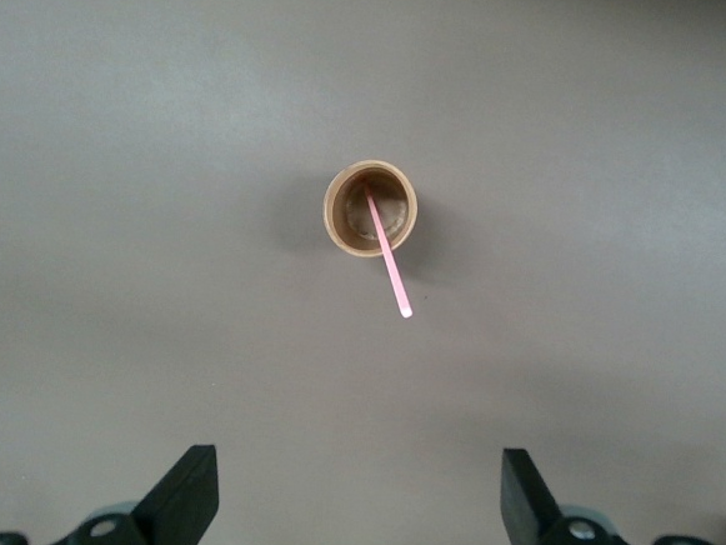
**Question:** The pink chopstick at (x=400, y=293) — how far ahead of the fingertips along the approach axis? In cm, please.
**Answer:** 21.4cm

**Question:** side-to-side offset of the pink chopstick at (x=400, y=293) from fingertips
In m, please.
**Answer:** 0.016m to the right

